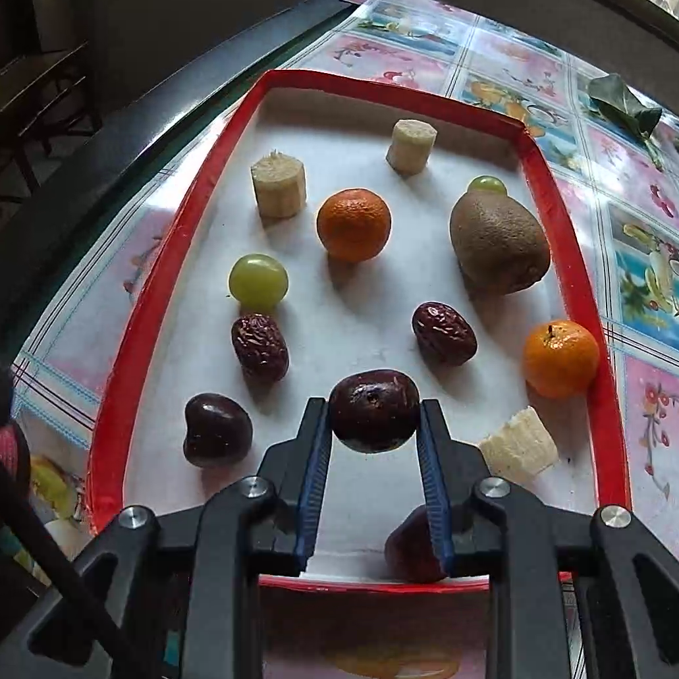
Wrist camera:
Of the smaller mandarin located at (562, 355) or the green grape located at (259, 280), which would a left-moving sweep hit last?
The green grape
Reading across the image the way English is read, which one comes earlier, the smaller mandarin located at (562, 355) or the green grape located at (259, 280)?
The green grape
Which would need the smaller protective sleeve, the kiwi located at (500, 245) or the green grape located at (259, 280)?
The green grape
